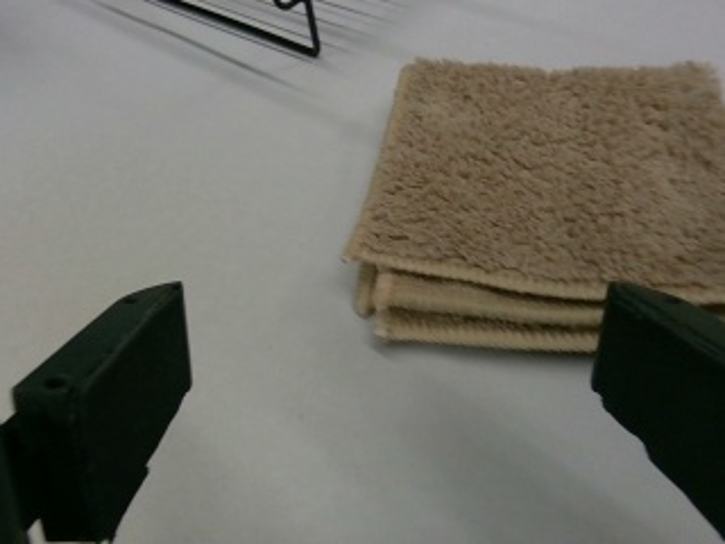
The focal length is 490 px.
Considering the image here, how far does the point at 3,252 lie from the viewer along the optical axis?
0.207 metres

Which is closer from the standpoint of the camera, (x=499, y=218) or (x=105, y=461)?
(x=105, y=461)

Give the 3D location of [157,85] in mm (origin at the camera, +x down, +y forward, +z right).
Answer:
(-105, 271, -115)

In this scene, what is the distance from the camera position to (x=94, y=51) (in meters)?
0.303

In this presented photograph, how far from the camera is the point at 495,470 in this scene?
139 millimetres

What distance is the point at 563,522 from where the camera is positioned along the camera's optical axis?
0.130 metres

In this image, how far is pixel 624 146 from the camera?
18.0 centimetres

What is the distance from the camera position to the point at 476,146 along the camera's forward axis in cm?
18.6

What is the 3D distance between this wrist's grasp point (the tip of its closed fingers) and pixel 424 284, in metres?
0.046

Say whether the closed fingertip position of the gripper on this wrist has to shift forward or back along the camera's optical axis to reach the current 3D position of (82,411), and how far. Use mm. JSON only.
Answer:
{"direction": "back", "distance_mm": 52}

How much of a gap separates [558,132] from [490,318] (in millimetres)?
83

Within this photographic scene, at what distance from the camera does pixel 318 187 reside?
0.211 meters

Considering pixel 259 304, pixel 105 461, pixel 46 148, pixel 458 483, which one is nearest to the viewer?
pixel 105 461

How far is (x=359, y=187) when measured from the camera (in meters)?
0.208

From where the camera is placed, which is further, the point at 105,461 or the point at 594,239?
the point at 594,239

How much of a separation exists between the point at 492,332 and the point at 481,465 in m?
0.039

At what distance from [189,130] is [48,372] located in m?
0.205

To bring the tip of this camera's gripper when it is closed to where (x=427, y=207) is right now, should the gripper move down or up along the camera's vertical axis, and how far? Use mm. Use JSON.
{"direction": "up", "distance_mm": 29}

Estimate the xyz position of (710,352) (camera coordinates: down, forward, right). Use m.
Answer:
(0.011, 0.071, 0.049)

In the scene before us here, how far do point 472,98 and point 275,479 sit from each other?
163 mm

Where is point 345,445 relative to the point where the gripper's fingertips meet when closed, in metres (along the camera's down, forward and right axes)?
(0.045, 0.034, -0.010)

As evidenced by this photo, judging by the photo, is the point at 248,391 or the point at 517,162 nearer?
the point at 248,391

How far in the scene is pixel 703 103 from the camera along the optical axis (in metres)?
0.187

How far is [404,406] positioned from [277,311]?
0.057 meters

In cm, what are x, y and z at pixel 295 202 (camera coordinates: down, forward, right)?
(-2.9, 20.6, -2.8)

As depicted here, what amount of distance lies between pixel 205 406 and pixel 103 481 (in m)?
0.095

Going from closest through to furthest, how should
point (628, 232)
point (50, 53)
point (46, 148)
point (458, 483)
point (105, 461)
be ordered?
point (105, 461) < point (458, 483) < point (628, 232) < point (46, 148) < point (50, 53)
